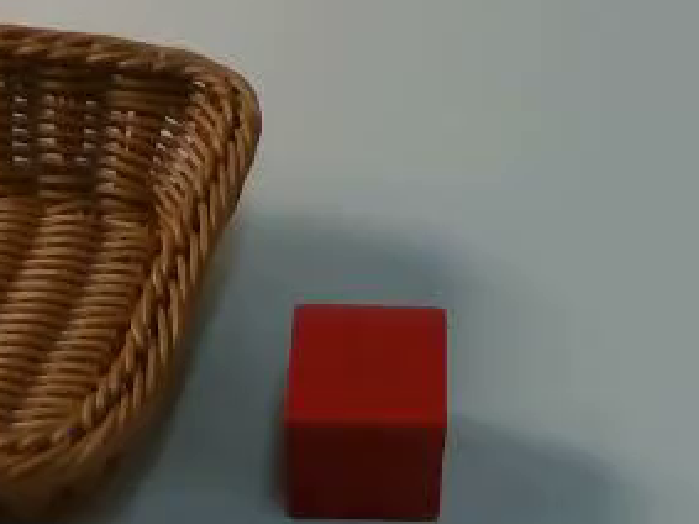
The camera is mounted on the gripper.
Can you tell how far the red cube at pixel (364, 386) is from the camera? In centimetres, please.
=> approx. 45.1 centimetres
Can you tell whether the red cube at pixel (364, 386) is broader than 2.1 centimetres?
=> yep
